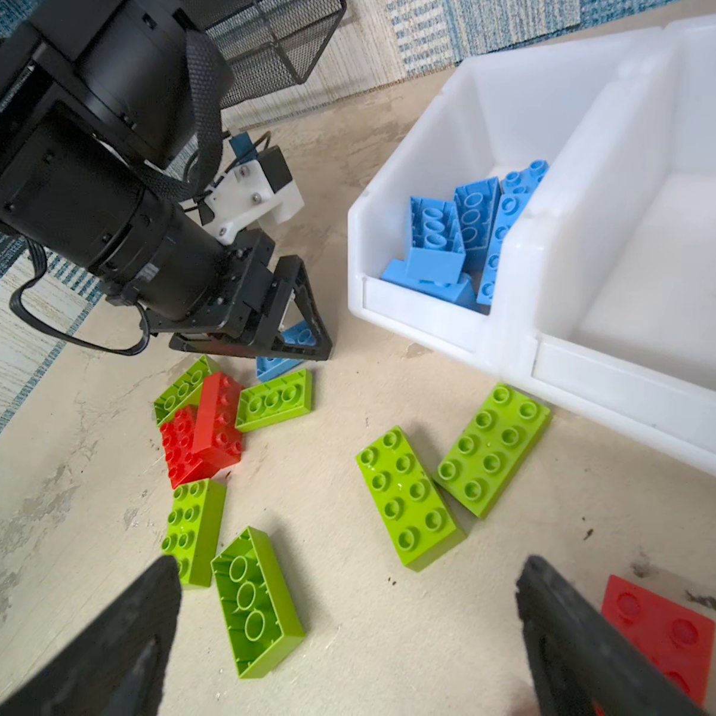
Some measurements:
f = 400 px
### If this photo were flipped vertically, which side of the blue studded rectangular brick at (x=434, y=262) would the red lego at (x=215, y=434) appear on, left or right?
left

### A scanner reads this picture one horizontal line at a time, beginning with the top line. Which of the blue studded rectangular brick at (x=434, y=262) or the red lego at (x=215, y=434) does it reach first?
the blue studded rectangular brick

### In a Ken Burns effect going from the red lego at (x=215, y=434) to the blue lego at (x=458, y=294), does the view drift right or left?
right

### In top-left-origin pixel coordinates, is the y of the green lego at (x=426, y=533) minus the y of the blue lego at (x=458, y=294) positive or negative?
positive

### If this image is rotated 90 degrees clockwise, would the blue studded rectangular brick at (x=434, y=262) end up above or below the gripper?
below

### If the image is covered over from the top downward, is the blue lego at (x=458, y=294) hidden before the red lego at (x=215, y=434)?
yes

